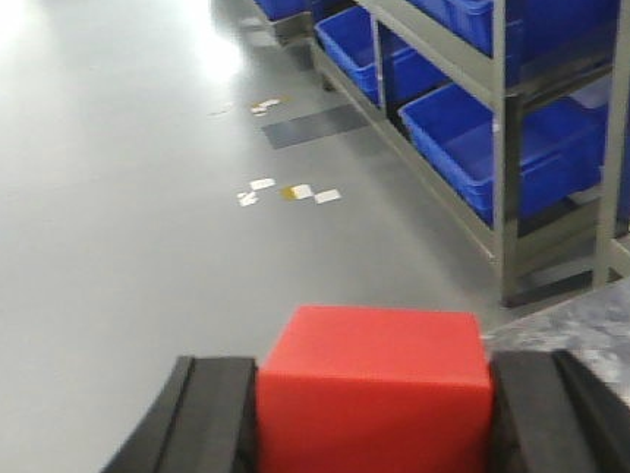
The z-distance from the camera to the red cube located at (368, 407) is 10 centimeters.
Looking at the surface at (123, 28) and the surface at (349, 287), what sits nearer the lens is the surface at (349, 287).
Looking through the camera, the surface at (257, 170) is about 214 centimeters away.
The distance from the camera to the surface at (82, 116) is 265 centimeters.
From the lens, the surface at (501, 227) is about 131 centimeters away.
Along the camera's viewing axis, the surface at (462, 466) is 10 centimeters out.
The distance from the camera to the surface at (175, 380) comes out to 10 centimeters.
